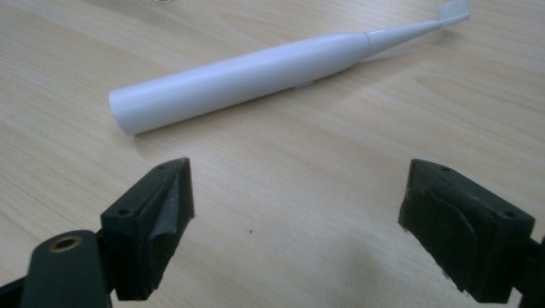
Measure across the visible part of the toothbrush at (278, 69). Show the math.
True span ≈ 22.5 cm
Opposite edges: (114, 115), (468, 17)
Span in the image = sqrt((468 - 114)^2 + (115 - 17)^2) = 367 px
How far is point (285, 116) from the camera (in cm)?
16.1
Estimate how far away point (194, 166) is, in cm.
14.8
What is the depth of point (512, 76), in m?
0.166
